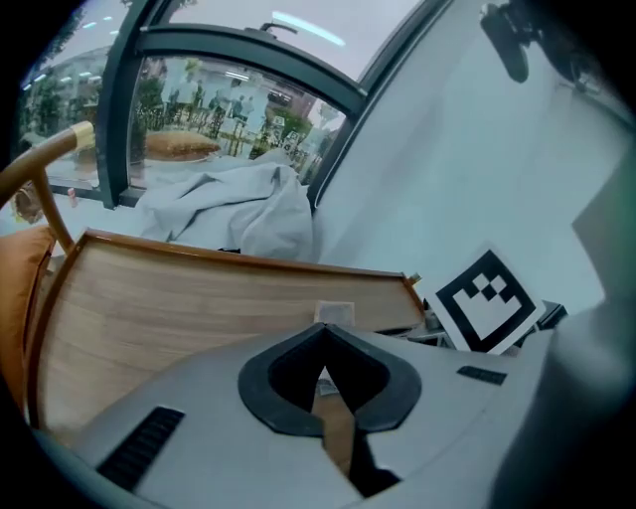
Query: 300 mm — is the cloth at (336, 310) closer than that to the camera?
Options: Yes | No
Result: Yes
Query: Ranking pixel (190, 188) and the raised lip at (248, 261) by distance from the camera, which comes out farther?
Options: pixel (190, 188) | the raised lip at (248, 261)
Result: pixel (190, 188)
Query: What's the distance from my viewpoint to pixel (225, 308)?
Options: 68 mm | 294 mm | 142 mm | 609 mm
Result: 142 mm
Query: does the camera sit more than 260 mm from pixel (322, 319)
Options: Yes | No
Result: No
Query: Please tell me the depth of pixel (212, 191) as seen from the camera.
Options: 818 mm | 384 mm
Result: 384 mm
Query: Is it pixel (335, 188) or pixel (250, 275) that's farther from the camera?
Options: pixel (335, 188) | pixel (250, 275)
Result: pixel (335, 188)
